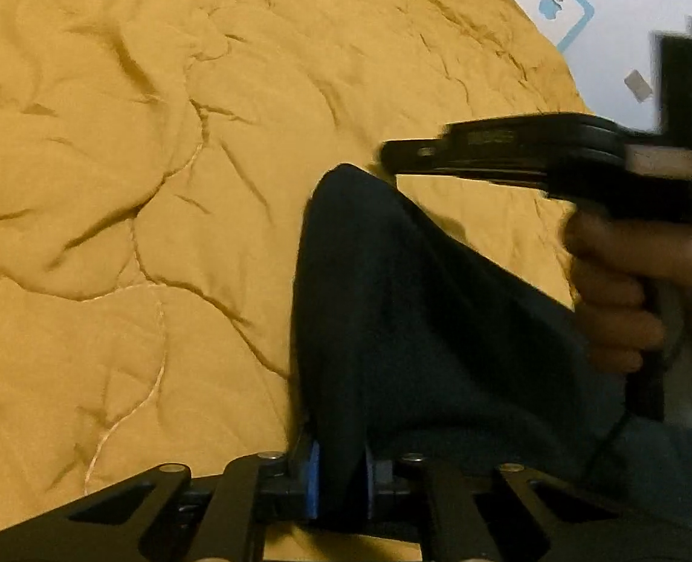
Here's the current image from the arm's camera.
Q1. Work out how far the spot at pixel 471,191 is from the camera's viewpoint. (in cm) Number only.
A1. 34.8

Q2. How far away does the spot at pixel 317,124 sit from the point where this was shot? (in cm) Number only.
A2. 27.0

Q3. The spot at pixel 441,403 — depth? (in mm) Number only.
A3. 172

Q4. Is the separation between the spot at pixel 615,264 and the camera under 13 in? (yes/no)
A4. Yes

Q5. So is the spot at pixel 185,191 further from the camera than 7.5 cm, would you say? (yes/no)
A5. Yes

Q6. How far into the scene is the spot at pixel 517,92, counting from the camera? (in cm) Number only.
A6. 85.0

